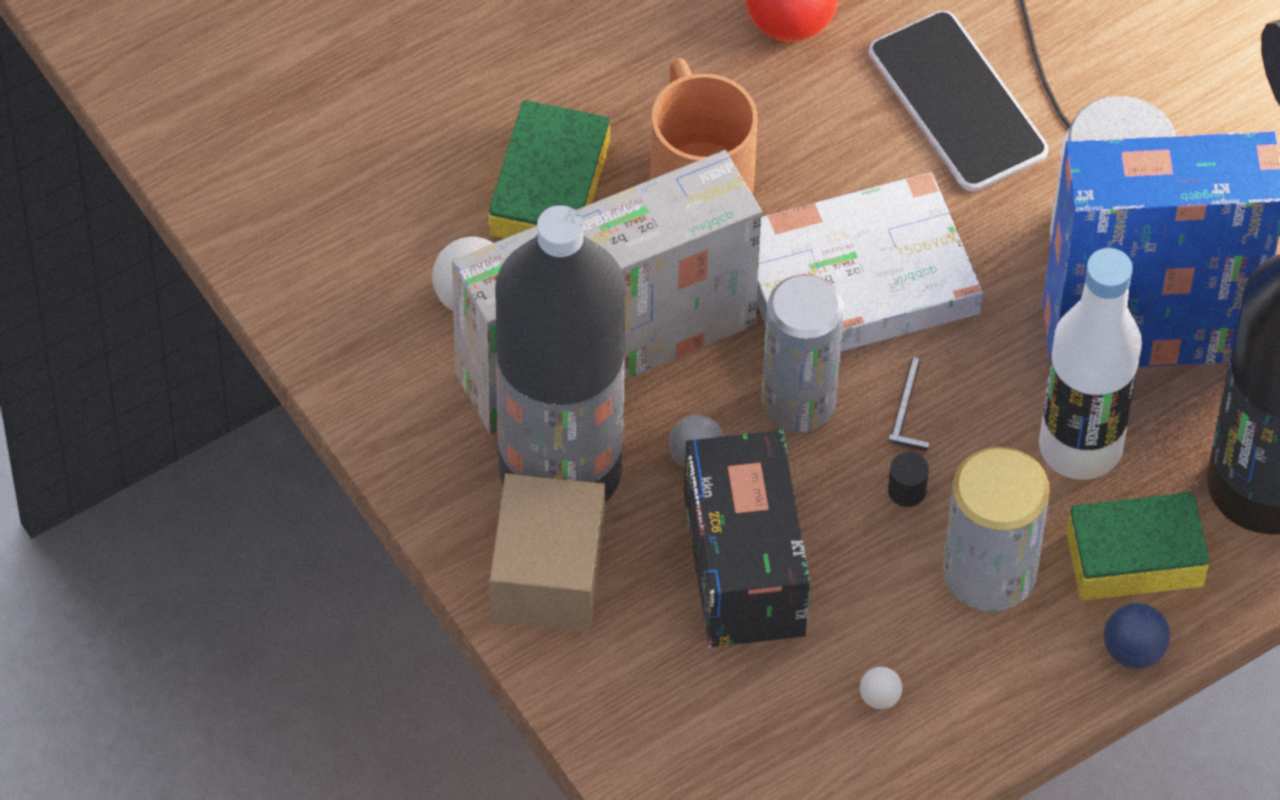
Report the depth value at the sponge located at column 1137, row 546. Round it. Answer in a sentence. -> Seen from the camera, the sponge located at column 1137, row 546 lies at a depth of 12 ft.
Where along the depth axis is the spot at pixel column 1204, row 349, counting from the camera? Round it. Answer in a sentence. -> The z-distance from the camera to the spot at pixel column 1204, row 349 is 12 ft.
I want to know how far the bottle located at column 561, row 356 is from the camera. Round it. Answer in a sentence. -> The distance between the lens and the bottle located at column 561, row 356 is 12 ft.
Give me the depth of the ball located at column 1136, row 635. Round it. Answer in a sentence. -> Measured from the camera, the ball located at column 1136, row 635 is 12 ft away.
